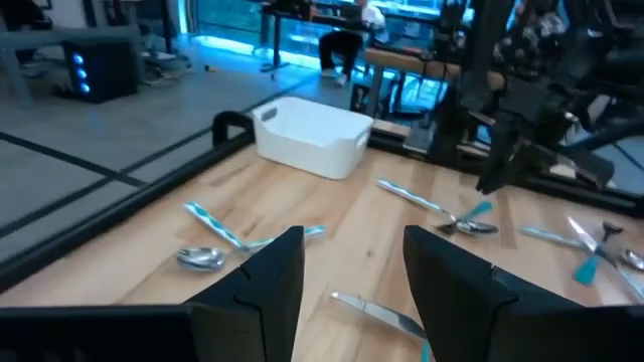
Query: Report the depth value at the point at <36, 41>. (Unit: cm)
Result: The depth is 249.8 centimetres.
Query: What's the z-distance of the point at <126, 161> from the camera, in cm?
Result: Approximately 208.9 centimetres.
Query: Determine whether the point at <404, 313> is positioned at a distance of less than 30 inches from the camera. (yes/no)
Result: yes
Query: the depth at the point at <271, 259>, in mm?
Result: Approximately 79 millimetres.
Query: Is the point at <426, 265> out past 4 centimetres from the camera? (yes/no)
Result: yes
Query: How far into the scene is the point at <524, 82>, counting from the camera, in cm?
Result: The camera is 33.9 centimetres from the point at <524, 82>.
